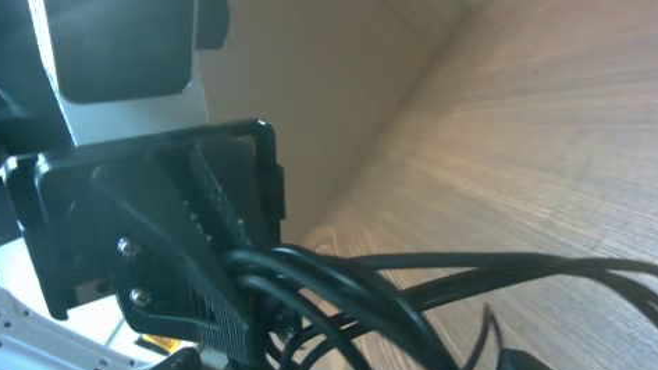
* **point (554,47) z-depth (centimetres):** 53.3
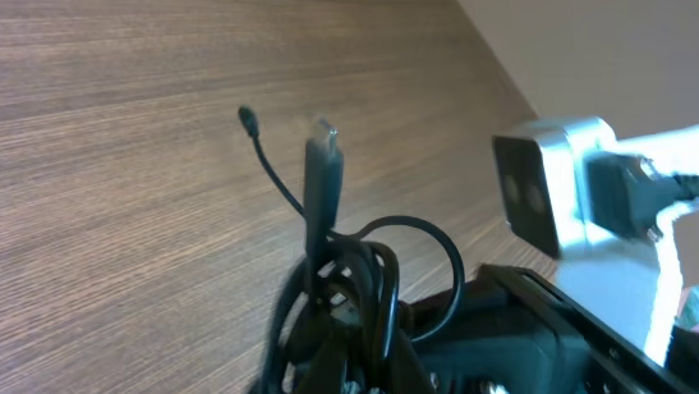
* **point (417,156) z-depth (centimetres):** 52.7
